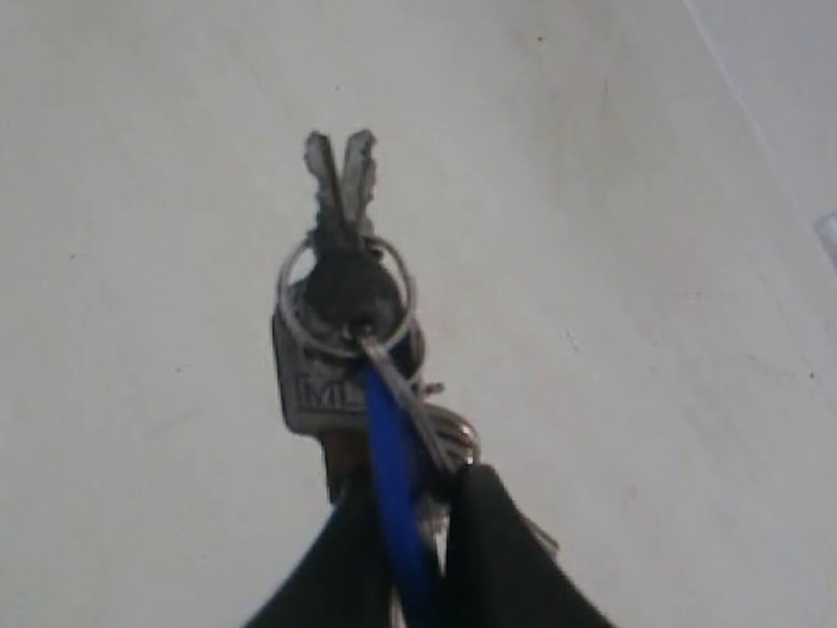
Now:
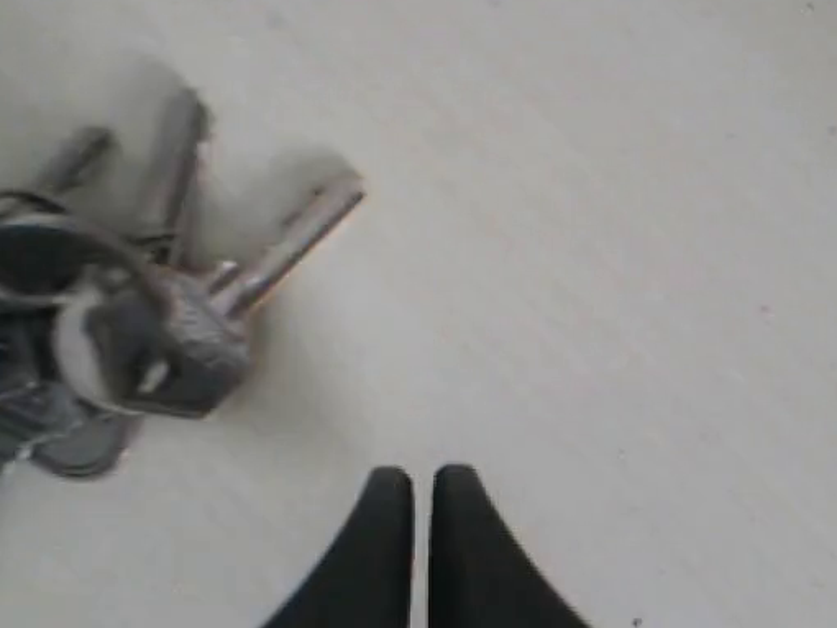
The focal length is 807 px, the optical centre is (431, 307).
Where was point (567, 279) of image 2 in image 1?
[815, 190]
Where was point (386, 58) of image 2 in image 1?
[752, 61]
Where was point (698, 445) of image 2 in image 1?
out of view
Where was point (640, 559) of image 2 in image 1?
[822, 337]
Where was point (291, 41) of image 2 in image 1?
[711, 41]
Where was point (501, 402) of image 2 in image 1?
[771, 241]
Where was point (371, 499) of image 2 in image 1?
on the gripper
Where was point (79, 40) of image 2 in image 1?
[616, 14]
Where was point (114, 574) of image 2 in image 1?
[576, 269]
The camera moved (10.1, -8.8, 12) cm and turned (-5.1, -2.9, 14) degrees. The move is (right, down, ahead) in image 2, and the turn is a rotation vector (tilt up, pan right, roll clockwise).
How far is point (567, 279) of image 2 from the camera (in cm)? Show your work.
In image 1: (815, 190)
Lens distortion: small
Corrected for the turn = (815, 190) rotated by (5.1, 2.9, -14) degrees = (824, 13)
Disparity in y = 13 - 279 = -266 px
Pixels from centre = 13 - 307 = -294 px
Depth = (focal length × move down - pixels from centre × move ahead) / disparity = (807 × (-8.8) - (-294) × 12) / (-266) = (-7101.6 - (-3528)) / (-266) = -3573.6 / (-266) = 13.4 cm
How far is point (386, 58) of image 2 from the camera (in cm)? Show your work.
In image 1: (752, 61)
Lens distortion: small
Corrected for the turn = (752, 61) rotated by (5.1, 2.9, -14) degrees = (730, -106)
Disparity in x = 730 - 386 = 344 px
Pixels from centre = 730 - 431 = 299 px
Depth = (focal length × move right - pixels from centre × move ahead) / disparity = (807 × 10.1 - 299 × 12) / 344 = (8150.7 - 3588) / 344 = 4562.7 / 344 = 13.3 cm
